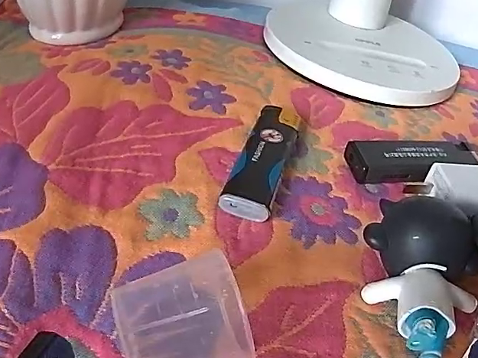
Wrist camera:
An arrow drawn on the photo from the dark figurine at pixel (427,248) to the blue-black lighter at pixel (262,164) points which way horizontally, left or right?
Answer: left
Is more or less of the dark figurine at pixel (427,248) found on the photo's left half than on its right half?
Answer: less
